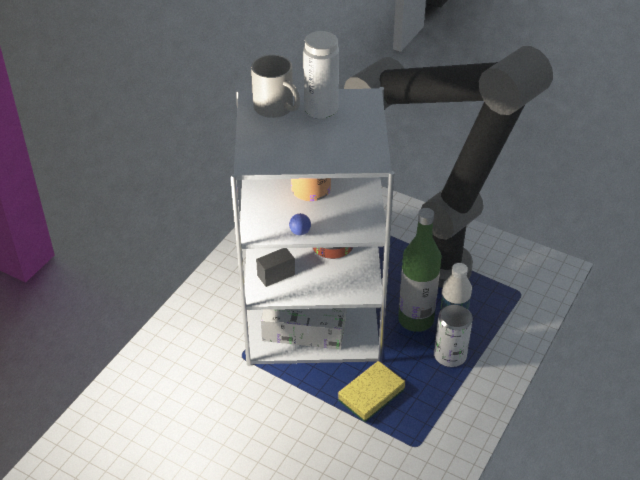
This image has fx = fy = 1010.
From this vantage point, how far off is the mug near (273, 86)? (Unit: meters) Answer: 1.77 meters.
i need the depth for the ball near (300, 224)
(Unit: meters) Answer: 1.81 meters.
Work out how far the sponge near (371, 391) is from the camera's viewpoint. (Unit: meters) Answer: 1.97 meters.
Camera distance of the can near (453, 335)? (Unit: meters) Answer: 1.97 meters.
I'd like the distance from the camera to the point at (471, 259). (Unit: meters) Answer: 2.22 meters.
